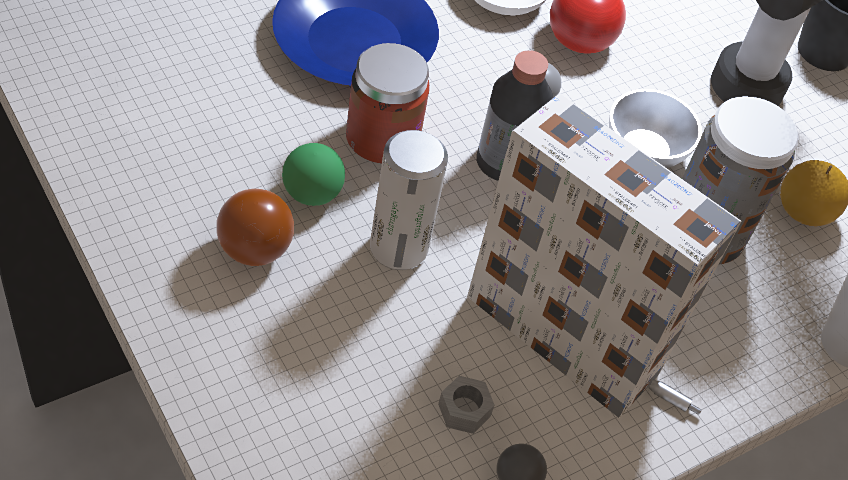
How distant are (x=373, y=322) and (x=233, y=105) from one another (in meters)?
0.277

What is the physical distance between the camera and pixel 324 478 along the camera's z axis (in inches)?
37.98

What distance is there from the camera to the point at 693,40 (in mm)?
1328

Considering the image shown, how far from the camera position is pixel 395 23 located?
1.278m

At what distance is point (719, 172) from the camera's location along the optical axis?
1049 mm

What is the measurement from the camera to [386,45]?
112.5 cm

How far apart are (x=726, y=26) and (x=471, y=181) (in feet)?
1.256

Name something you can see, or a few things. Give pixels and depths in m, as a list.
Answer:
- can (407, 199): 1.011 m

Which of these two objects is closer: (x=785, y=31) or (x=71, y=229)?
(x=71, y=229)

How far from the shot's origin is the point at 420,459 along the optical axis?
0.985 metres

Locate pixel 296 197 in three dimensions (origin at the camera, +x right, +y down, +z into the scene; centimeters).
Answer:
(-11.4, -3.8, 110.0)

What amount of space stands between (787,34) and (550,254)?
406mm

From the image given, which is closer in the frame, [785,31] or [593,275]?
[593,275]

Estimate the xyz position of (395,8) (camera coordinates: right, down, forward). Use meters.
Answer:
(-0.030, -0.242, 1.285)

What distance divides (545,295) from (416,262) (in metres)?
0.138

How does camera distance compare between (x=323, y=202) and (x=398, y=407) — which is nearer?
(x=398, y=407)

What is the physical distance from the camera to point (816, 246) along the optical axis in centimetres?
117.4

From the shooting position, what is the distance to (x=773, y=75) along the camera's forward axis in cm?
125.1
